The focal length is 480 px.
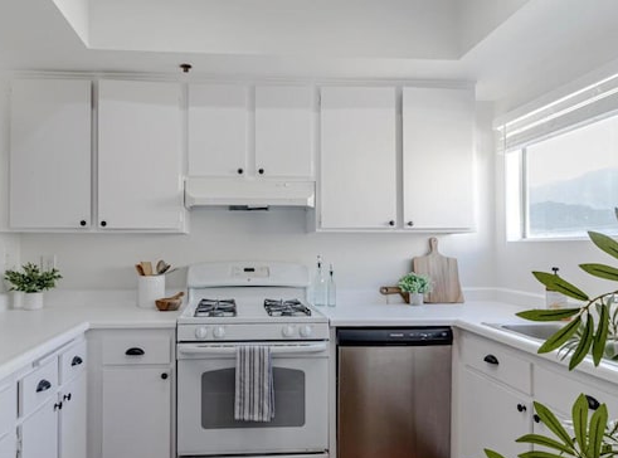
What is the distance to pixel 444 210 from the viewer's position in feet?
9.53

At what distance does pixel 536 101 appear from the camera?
8.86 ft

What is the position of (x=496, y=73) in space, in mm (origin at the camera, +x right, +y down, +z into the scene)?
(1085, -896, 2773)

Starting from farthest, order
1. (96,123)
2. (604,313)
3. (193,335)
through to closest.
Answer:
1. (96,123)
2. (193,335)
3. (604,313)

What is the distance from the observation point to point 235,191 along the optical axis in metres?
2.77

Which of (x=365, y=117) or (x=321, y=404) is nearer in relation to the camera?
(x=321, y=404)

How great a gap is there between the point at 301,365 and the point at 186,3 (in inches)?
77.1

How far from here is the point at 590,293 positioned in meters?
2.26

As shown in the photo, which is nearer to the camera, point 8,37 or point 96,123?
point 8,37

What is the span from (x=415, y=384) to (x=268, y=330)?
82 centimetres

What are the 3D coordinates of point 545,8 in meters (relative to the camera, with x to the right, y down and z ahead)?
(0.99, -0.92, 2.02)

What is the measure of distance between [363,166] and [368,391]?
4.24ft

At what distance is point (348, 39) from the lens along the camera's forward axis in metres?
2.58

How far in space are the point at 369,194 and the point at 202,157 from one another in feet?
3.30

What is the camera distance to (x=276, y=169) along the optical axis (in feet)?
9.22

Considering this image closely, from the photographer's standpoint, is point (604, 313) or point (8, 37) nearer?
point (604, 313)

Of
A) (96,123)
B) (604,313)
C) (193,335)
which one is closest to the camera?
(604,313)

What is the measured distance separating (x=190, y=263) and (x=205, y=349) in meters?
0.82

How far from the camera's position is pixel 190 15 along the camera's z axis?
8.24 ft

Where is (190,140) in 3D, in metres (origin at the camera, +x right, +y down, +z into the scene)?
(-0.68, -0.51, 2.78)

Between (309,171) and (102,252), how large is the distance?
4.53ft

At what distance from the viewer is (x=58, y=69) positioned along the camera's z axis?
9.04ft

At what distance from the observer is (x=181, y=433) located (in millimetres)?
2326
